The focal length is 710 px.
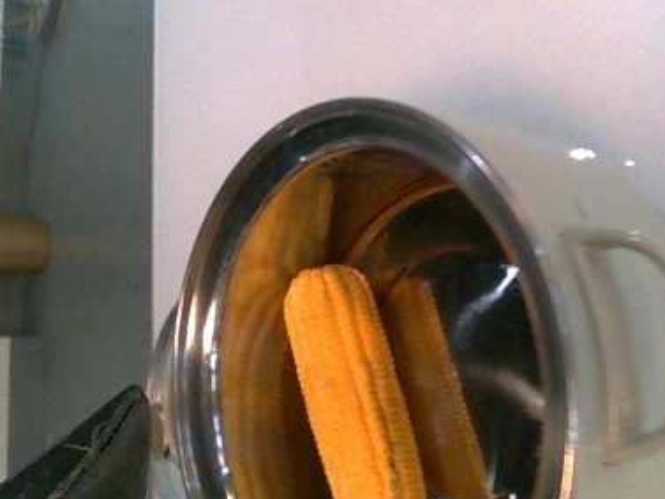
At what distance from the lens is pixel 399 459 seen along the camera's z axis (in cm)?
31.7

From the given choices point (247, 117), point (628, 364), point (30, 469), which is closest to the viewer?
point (30, 469)

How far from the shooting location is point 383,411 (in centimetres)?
32.4

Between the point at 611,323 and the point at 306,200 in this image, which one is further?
the point at 306,200

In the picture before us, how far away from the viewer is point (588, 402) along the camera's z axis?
8.01 inches

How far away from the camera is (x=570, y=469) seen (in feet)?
0.655

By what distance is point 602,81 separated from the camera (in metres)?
0.360

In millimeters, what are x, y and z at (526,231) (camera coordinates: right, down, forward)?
(61, -6, 217)

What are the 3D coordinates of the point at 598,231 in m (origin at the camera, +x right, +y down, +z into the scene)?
(0.084, -0.006, 0.217)

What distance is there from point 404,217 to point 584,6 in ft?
0.495

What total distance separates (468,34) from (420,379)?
21.8 centimetres

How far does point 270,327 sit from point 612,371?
215 mm

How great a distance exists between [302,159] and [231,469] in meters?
0.166

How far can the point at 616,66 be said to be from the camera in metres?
0.355

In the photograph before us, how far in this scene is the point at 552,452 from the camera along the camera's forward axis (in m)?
0.205

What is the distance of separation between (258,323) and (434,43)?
0.703 feet

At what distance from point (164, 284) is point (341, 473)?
40.6cm

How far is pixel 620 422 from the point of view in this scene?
20.7 centimetres

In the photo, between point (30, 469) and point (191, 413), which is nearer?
point (30, 469)

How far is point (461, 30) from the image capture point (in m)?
0.436

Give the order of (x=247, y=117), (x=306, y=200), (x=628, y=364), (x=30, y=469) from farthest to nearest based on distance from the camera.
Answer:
1. (x=247, y=117)
2. (x=306, y=200)
3. (x=628, y=364)
4. (x=30, y=469)

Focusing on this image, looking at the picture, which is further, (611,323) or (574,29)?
(574,29)

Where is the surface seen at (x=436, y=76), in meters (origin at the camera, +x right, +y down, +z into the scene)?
(0.067, -0.111, 0.448)
